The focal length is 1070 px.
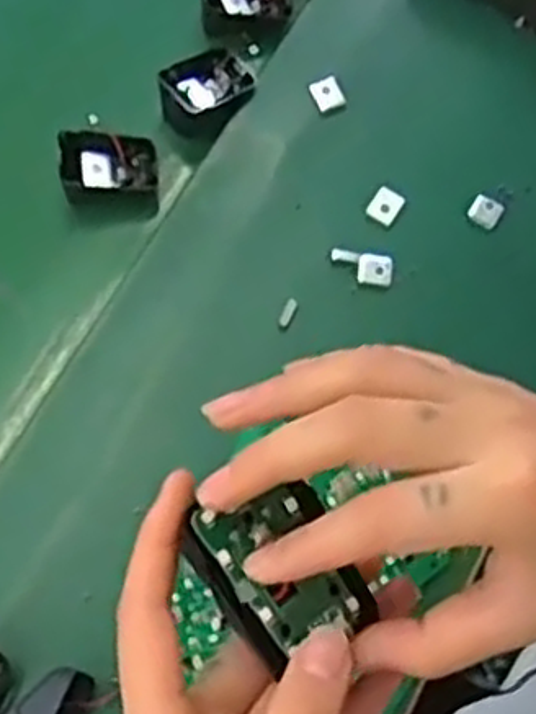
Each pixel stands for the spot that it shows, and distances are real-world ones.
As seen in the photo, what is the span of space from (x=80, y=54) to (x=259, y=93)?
15.8 cm

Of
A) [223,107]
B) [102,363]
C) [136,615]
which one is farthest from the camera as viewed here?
[223,107]

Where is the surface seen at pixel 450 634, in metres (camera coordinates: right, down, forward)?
(0.055, 0.084, 0.322)

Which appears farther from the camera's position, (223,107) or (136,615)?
(223,107)

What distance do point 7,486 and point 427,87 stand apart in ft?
1.374

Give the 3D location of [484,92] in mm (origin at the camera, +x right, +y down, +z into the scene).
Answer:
(162, -198, 800)

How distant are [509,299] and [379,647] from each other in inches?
18.98

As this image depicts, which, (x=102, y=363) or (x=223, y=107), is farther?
(x=223, y=107)

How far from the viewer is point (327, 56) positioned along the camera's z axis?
806 mm

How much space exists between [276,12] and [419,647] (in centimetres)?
60.5

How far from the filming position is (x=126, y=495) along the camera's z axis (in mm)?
699

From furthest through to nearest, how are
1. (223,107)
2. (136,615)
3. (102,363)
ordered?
(223,107)
(102,363)
(136,615)

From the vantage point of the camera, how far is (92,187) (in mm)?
759

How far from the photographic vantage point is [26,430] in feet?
2.345

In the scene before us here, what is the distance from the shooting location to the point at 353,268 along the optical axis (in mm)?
750

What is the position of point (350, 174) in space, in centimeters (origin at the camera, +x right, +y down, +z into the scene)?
(6.0, -13.2, 77.3)

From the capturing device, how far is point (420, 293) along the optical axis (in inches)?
29.86

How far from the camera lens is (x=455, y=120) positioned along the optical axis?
790 mm

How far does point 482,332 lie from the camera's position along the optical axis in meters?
0.762

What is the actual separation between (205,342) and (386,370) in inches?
15.81

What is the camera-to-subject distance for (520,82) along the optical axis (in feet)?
2.652

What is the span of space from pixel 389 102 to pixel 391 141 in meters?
0.033

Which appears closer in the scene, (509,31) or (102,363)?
(102,363)
